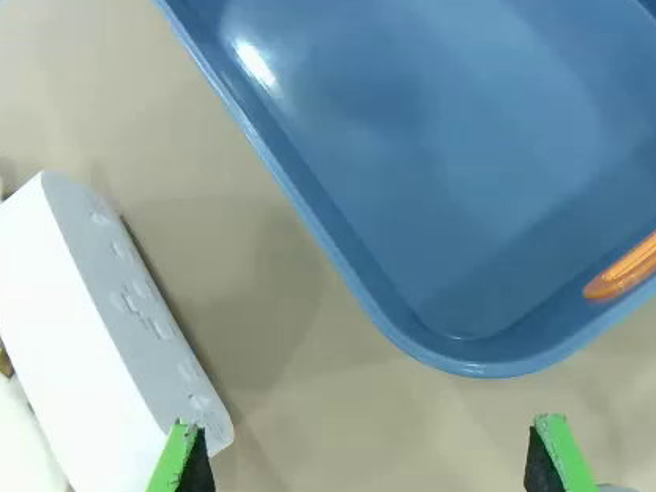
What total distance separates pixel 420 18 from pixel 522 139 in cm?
7.9

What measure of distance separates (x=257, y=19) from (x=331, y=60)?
4.8 cm

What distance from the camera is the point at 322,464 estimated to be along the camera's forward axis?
9.47 inches

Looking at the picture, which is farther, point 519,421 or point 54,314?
point 519,421

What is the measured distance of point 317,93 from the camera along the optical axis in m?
0.265

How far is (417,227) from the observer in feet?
0.806

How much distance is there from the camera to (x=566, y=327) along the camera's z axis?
15.3 cm

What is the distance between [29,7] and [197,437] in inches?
13.11

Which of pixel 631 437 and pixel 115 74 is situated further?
pixel 115 74

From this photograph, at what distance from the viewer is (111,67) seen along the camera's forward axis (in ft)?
0.984

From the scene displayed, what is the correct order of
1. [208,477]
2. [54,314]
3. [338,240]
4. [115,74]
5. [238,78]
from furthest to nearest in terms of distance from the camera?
[115,74] > [238,78] > [54,314] > [338,240] > [208,477]

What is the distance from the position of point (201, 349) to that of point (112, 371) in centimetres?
7.2

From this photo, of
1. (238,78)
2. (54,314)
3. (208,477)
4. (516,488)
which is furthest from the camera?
(238,78)

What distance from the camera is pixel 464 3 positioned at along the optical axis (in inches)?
10.27

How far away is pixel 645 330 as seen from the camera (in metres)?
0.225

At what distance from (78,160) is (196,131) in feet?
0.237

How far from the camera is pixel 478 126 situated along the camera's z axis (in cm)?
24.9

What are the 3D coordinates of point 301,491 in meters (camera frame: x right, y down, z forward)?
(-0.013, 0.109, 0.240)

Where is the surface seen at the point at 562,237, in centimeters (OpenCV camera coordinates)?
(10.1, -0.5, 23.3)

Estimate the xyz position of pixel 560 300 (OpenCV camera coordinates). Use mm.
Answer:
(87, 20, 203)

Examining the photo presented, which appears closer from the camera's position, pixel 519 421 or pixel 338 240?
pixel 338 240

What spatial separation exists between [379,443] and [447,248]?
9.0 centimetres

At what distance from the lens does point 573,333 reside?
0.140 meters
